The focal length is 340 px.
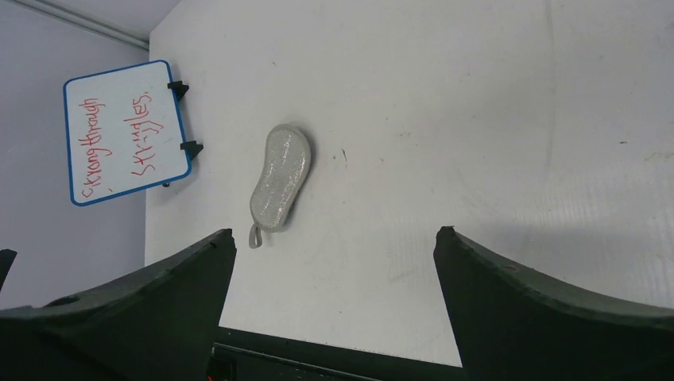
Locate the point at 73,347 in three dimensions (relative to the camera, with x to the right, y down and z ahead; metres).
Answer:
(-0.045, 0.026, 0.058)

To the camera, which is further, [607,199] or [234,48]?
[234,48]

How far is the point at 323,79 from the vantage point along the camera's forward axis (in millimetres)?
463

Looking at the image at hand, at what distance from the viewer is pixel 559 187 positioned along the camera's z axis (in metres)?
0.28

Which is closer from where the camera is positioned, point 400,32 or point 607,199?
point 607,199

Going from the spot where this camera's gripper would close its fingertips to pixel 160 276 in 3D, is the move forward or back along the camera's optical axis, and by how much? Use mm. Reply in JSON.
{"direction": "back", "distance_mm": 58}

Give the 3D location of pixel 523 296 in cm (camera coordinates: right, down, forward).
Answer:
(4.3, 2.4, 7.8)

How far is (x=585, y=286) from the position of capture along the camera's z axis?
0.872 feet

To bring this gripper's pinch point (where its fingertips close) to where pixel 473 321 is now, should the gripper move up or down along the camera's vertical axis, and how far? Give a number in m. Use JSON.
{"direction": "down", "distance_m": 0.022}

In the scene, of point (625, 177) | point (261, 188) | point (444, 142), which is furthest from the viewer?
point (261, 188)

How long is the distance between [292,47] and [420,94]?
23.8 cm

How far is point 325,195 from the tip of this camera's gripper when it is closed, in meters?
0.30

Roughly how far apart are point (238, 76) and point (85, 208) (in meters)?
0.47

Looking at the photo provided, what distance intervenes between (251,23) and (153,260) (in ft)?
1.80

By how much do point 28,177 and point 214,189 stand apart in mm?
408

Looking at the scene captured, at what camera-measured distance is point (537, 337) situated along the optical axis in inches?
2.88

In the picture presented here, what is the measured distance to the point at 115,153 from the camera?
638mm

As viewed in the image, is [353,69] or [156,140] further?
[156,140]

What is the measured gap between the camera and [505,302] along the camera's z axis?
0.284ft

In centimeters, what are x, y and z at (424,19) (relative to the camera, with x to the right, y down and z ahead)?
(9.5, -19.0, 37.1)

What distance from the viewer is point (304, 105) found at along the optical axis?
48.5 centimetres

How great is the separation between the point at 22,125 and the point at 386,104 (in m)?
0.76

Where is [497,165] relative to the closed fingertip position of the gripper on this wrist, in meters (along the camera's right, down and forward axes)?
(0.148, -0.044, 0.165)

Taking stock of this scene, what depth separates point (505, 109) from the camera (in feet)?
1.03

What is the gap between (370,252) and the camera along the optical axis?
396mm

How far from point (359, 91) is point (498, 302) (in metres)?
0.37

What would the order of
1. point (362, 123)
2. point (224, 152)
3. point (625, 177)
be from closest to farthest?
1. point (625, 177)
2. point (362, 123)
3. point (224, 152)
